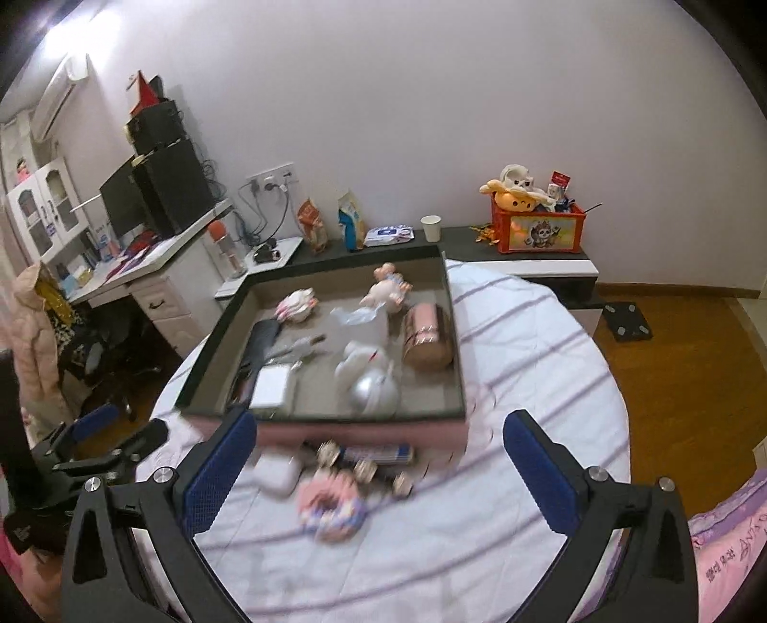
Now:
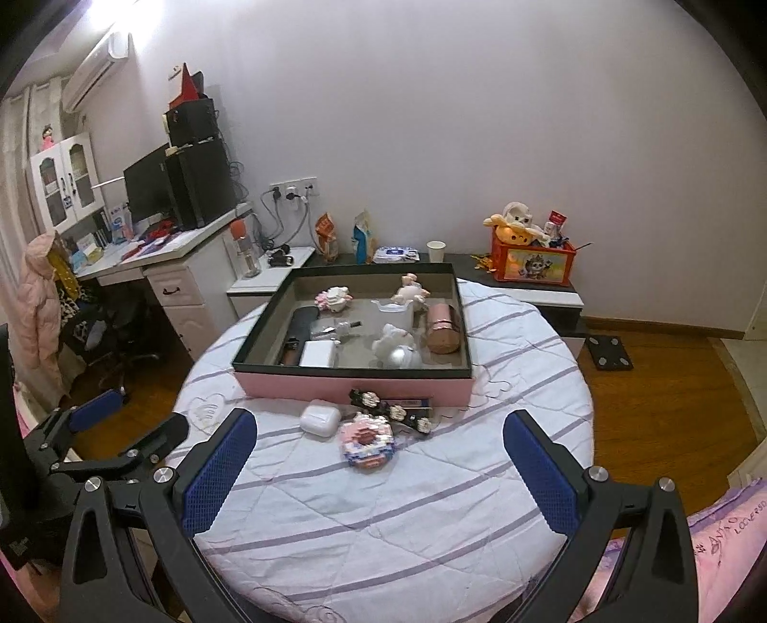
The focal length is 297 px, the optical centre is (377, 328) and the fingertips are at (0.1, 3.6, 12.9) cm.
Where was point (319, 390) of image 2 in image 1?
[271, 437]
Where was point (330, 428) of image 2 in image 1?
[287, 485]
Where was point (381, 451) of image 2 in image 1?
[345, 523]
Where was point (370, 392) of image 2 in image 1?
[330, 441]
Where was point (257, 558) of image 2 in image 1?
out of view
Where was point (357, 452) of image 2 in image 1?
[315, 524]
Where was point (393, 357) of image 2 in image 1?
[358, 391]
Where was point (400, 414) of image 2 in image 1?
[367, 474]
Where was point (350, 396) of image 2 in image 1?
[306, 446]
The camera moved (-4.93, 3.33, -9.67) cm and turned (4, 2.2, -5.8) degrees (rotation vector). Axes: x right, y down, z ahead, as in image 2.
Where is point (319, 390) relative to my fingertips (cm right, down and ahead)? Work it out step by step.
Same point in image 1: (271, 437)
Lens distortion: too large to triangulate
Depth by eye ≈ 32.6 cm
Right of the camera ≈ -6.6 cm
Down from the camera ≈ 7.1 cm
From the fingertips = (right, down, depth) - fingertips = (-6.6, 7.1, 32.6) - (0.1, 3.6, 12.9) = (-6.7, 3.5, 19.7) cm
Between the fingers? no
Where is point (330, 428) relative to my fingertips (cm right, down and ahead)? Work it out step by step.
Same point in image 1: (287, 485)
Lens distortion: too large to triangulate
Depth by eye ≈ 30.1 cm
Right of the camera ≈ -5.1 cm
Down from the camera ≈ 10.7 cm
From the fingertips = (right, down, depth) - fingertips = (-5.1, 10.7, 30.1) - (0.1, 3.6, 12.9) = (-5.2, 7.1, 17.2) cm
Between the fingers? no
